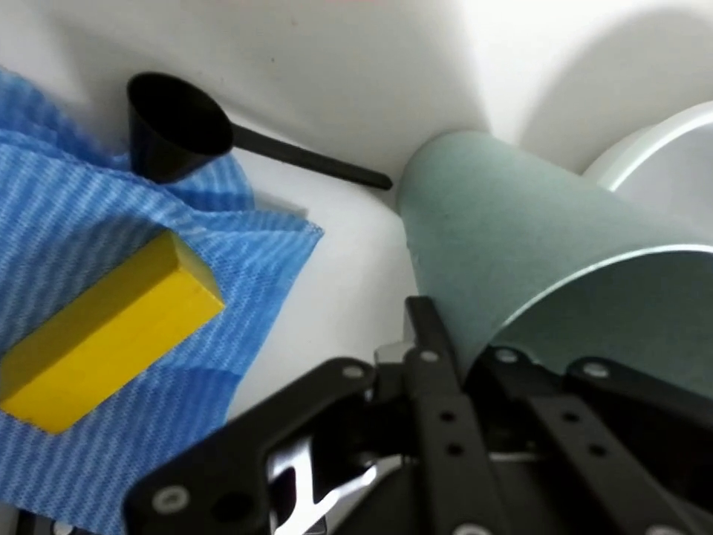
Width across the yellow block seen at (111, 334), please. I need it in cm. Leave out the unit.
3.6
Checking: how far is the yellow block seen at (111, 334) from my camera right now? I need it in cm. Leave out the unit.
19.1
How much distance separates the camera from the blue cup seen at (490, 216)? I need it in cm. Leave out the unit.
16.3
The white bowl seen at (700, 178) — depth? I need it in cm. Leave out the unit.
29.1
